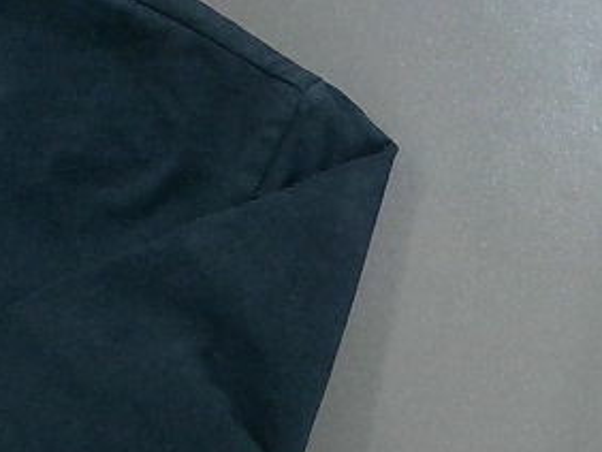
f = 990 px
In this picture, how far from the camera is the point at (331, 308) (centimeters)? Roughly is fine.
31 centimeters
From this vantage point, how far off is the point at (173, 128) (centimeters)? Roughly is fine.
32 centimeters
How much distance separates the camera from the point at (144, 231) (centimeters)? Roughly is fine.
32 centimeters
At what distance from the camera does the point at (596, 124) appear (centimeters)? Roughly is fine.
31 centimeters
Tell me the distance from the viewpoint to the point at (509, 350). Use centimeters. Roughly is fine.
30 centimeters
